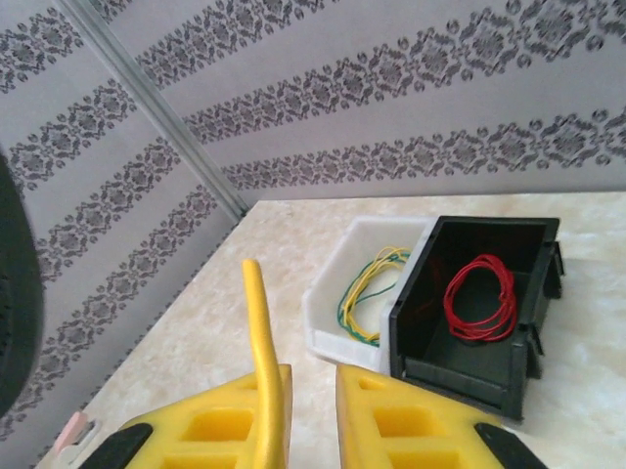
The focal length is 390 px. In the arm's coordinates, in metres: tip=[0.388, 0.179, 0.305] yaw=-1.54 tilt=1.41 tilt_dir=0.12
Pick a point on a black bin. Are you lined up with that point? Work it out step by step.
Black bin: pixel (450, 376)
Spot straight below the gripper: below the image
Error right in the image ≈ 0.003 m
Error up in the image ≈ 0.147 m
Image right, in the arm's axes = (cos(yaw), sin(yaw)) = (cos(-1.54), sin(-1.54)) = (0.031, -1.000)
Image up, in the arm's axes = (-sin(yaw), cos(yaw)) = (1.000, 0.031)
Move = error right × image right + error up × image up = 0.003 × (0.031, -1.000) + 0.147 × (1.000, 0.031) = (0.147, 0.002) m
Target = tip + move = (0.388, 0.179) + (0.147, 0.002) = (0.535, 0.181) m
Distance to move = √(0.147² + 0.002²) = 0.147 m
Lined up (within 0.02 m)? 0.147 ≥ 0.02, so no
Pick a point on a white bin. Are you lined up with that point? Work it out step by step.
White bin: pixel (328, 332)
Spot straight below the gripper: below the image
Error right in the image ≈ -0.120 m
Error up in the image ≈ 0.256 m
Image right, in the arm's axes = (cos(yaw), sin(yaw)) = (cos(-1.54), sin(-1.54)) = (0.031, -1.000)
Image up, in the arm's axes = (-sin(yaw), cos(yaw)) = (1.000, 0.031)
Move = error right × image right + error up × image up = -0.120 × (0.031, -1.000) + 0.256 × (1.000, 0.031) = (0.252, 0.128) m
Target = tip + move = (0.388, 0.179) + (0.252, 0.128) = (0.640, 0.307) m
Distance to move = √(0.252² + 0.128²) = 0.283 m
Lined up (within 0.02 m)? 0.283 ≥ 0.02, so no
